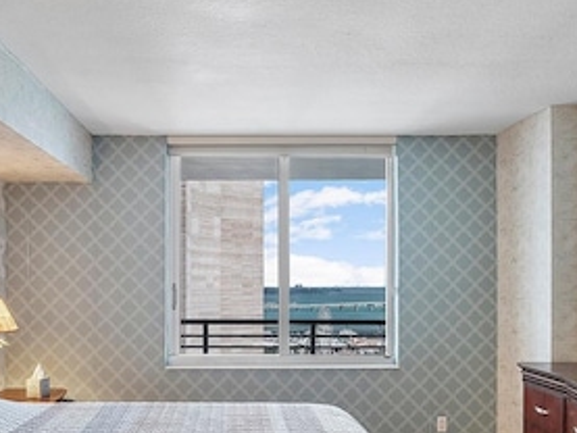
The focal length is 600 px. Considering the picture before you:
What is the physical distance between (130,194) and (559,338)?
306 centimetres

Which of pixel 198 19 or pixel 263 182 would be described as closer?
pixel 198 19

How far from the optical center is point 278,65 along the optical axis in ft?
10.1

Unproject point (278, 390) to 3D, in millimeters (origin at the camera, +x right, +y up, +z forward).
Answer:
(-84, -1300, 4364)

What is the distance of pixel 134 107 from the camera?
376 cm

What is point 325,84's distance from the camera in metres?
3.40

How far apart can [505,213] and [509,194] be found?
0.14 meters

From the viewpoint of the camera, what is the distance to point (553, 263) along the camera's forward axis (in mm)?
3839

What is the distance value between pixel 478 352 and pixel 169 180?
8.69ft

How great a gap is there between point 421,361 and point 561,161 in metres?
1.66

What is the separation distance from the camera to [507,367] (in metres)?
4.39

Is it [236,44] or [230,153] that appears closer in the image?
[236,44]

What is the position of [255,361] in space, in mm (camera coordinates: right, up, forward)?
(-260, -1108, 4476)

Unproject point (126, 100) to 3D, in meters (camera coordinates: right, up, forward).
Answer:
(-0.98, 0.68, 3.63)

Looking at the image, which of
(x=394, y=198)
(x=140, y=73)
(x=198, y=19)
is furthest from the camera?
(x=394, y=198)

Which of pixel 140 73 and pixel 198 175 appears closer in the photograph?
pixel 140 73

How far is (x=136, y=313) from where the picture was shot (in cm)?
433

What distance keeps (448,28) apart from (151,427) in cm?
219

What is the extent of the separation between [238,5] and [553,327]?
2.73 meters

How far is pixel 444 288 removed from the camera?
4533 mm

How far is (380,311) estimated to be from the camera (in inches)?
188

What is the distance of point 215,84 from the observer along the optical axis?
336 cm

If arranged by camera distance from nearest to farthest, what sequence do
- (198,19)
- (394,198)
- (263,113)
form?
1. (198,19)
2. (263,113)
3. (394,198)
